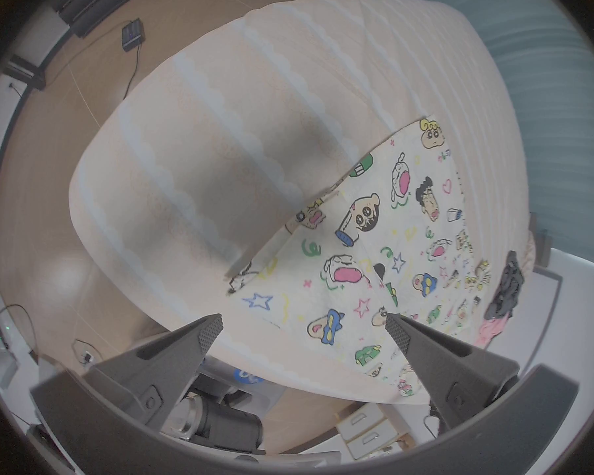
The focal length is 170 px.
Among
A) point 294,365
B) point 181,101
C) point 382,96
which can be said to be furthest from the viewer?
point 294,365

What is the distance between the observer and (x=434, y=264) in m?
0.224

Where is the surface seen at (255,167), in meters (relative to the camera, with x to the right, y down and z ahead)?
(-0.037, -0.061, 0.140)

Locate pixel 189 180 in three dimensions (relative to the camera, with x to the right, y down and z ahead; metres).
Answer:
(-0.091, -0.048, 0.127)

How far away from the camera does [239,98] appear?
123 mm

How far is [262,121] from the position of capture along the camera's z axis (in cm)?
13.3

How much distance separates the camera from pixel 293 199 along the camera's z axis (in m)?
0.155

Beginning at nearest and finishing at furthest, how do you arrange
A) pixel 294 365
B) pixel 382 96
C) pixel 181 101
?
pixel 181 101, pixel 382 96, pixel 294 365

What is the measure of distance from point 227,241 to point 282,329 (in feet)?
0.373

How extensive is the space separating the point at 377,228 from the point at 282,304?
0.421 ft

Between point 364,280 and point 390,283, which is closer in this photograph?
point 364,280

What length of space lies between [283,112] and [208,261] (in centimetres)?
15.3

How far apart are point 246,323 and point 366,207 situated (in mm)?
175

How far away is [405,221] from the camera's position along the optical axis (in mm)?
189

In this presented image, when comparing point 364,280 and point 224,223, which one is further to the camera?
point 364,280

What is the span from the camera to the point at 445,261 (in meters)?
0.233

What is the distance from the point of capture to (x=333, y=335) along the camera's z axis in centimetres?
18.2

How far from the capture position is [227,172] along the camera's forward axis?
0.135 m

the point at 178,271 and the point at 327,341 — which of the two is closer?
the point at 178,271

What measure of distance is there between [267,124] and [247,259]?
0.407ft

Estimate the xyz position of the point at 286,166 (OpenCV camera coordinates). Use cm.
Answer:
(-1.0, -6.4, 14.7)

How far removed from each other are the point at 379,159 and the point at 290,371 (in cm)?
28.4

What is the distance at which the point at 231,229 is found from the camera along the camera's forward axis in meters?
0.145
